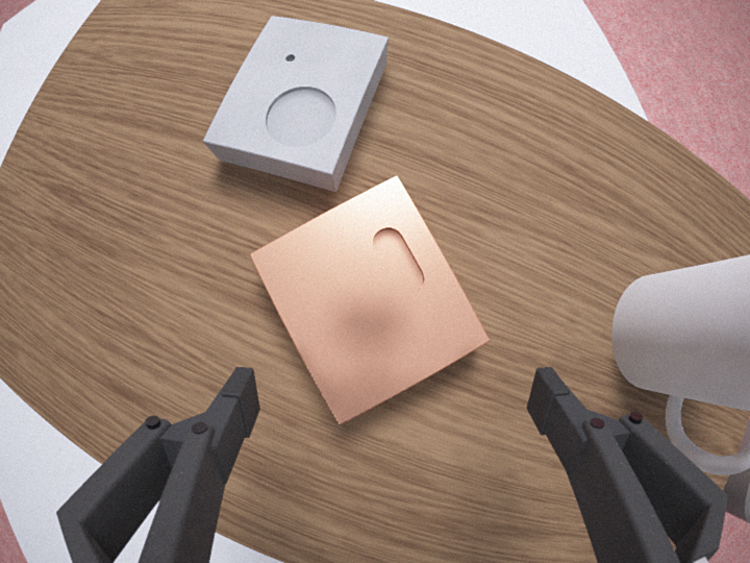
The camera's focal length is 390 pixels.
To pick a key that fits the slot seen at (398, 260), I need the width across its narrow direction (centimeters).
1.5 cm
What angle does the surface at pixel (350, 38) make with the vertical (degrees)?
90°
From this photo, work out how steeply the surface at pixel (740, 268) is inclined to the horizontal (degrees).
90°
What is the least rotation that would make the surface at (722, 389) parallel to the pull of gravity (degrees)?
0°
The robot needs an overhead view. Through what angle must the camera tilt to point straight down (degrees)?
6°
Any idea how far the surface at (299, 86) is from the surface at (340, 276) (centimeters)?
10.5 cm
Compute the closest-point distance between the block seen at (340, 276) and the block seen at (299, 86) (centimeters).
1.5 cm
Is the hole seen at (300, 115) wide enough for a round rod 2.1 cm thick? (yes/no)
Yes
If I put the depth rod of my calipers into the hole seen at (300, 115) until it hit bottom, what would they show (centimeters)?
0.3 cm
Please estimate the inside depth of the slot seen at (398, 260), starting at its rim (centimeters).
0.5 cm
